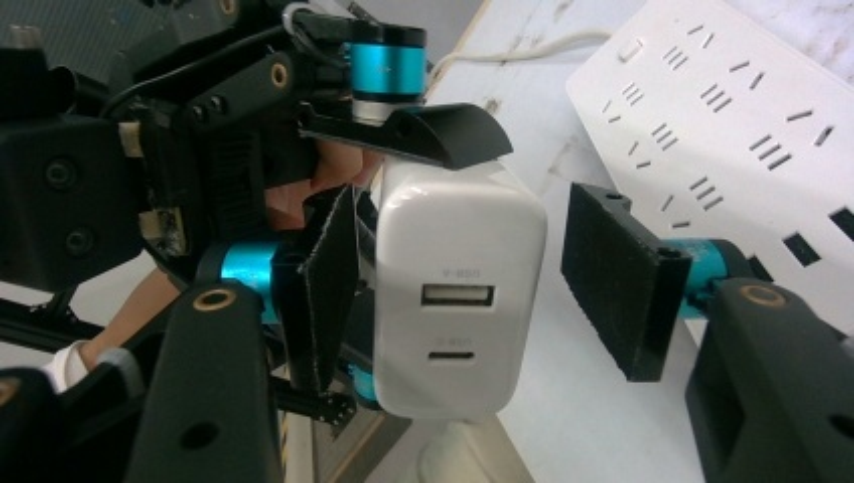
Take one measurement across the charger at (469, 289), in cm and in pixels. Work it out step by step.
Actual span ≈ 2.6 cm
Opposite edges: (378, 288), (535, 291)
Span in the image = √((535 - 378)² + (291 - 288)²) = 157 px
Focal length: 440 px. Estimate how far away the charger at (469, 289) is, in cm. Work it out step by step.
Depth = focal length × actual span / span in the image = 440 × 2.6 / 157 = 7.3 cm
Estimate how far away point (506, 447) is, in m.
0.406
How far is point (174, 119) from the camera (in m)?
0.120
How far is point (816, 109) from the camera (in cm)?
15.8
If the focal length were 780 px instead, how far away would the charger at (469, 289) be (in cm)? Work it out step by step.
Depth = focal length × actual span / span in the image = 780 × 2.6 / 157 = 12.9 cm
